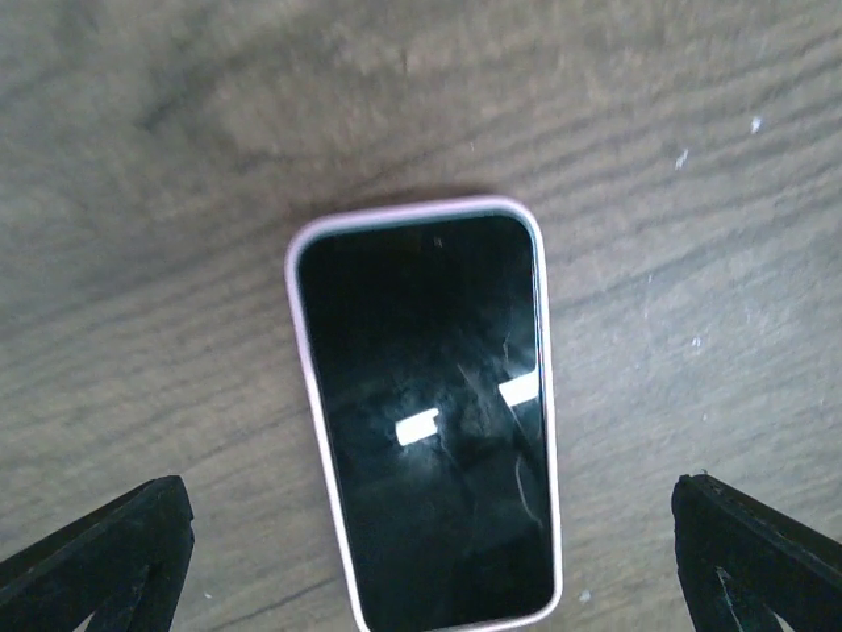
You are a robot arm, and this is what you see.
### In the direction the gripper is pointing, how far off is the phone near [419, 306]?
72 mm

